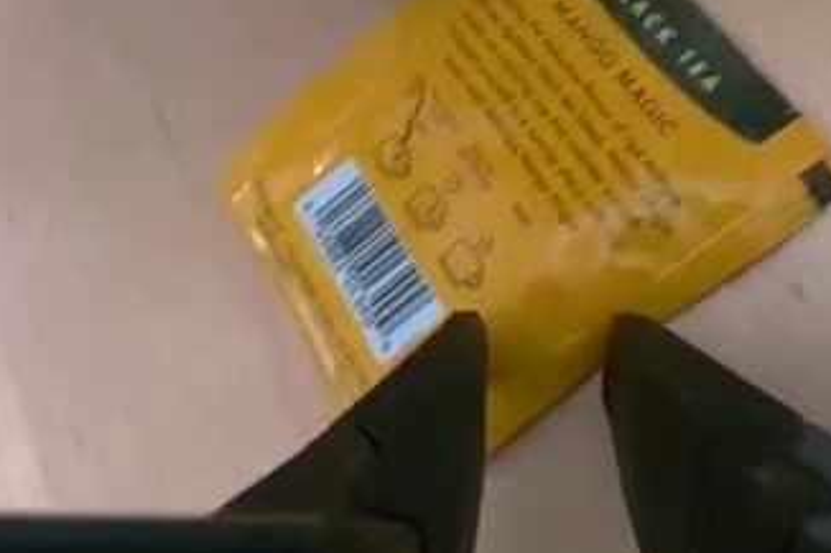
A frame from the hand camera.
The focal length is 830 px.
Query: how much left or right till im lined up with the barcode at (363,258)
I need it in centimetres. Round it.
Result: left by 3 centimetres
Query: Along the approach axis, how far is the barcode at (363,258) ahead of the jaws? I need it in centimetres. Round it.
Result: 2 centimetres
